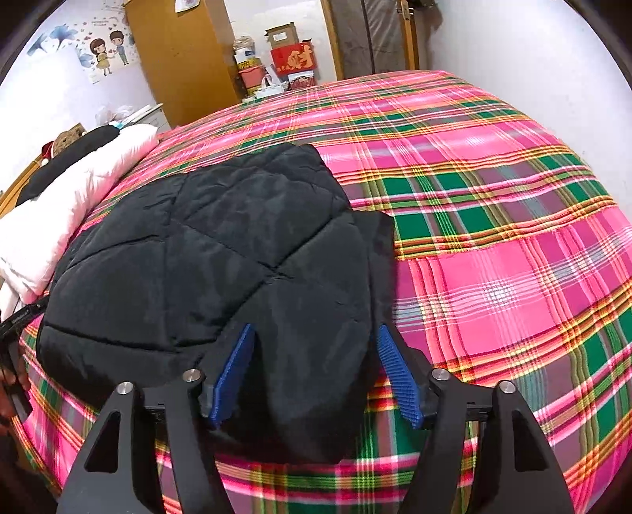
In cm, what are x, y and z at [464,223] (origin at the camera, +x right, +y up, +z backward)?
(16.7, 4.7, -22.9)

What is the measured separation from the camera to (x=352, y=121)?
470mm

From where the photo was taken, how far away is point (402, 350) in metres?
0.087

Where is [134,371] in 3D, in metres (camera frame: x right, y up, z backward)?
(-0.115, -0.067, -0.114)

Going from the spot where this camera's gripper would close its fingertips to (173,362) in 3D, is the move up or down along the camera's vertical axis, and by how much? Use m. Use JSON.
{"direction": "down", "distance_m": 0.020}

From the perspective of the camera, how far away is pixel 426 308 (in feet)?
0.617

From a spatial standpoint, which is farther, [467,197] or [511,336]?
[467,197]

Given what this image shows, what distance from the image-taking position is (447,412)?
5.5 centimetres

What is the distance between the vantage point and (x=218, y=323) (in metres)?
0.126

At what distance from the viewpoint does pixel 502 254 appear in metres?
0.192

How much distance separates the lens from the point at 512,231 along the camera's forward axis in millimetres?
201

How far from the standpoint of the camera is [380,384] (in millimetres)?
159

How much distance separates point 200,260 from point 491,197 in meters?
0.320

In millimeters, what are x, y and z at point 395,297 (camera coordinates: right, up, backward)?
(71, -27, -203)

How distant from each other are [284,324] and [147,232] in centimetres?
13.6

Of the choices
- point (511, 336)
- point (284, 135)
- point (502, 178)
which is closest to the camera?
point (511, 336)

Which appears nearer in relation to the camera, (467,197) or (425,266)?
(425,266)

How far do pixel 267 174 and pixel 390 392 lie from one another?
188 mm

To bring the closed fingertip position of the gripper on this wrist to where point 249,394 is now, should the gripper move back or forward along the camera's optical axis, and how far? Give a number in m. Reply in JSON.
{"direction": "back", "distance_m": 0.023}

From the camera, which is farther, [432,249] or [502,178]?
[502,178]

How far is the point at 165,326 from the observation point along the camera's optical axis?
0.126 m

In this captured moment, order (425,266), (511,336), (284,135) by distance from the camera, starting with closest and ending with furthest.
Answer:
(511,336), (425,266), (284,135)

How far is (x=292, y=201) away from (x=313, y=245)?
36 mm

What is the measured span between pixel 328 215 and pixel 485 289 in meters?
0.157

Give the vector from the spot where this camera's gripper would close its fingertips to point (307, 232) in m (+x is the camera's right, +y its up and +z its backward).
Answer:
(-0.005, 0.057, -0.020)

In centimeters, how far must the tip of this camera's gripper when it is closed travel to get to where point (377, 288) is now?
4.9

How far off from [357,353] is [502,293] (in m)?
0.159
